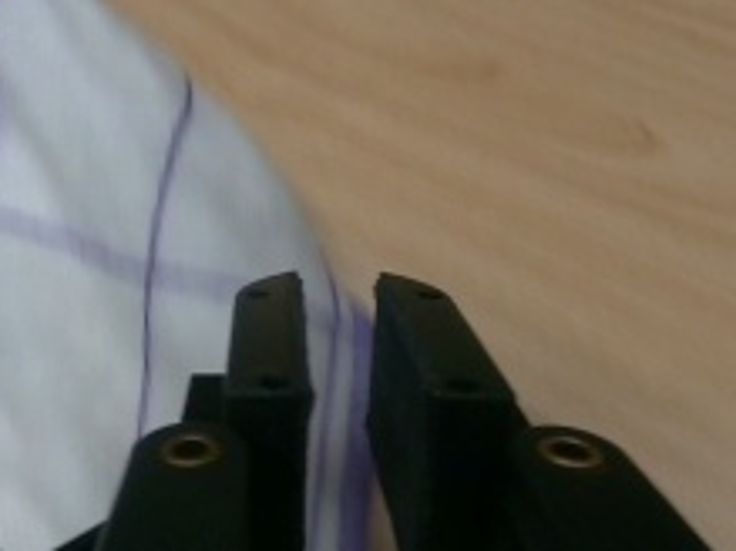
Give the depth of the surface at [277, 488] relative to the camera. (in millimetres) Somewhere near 73 millimetres.
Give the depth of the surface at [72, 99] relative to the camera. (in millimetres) Somewhere near 183 millimetres.
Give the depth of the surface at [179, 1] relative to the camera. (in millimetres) Somewhere near 209 millimetres.
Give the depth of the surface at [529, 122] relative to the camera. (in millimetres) Somewhere near 190 millimetres.
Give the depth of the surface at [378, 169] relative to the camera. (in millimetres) Somewhere near 178 millimetres.
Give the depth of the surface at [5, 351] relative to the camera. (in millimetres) Somewhere near 138 millimetres.
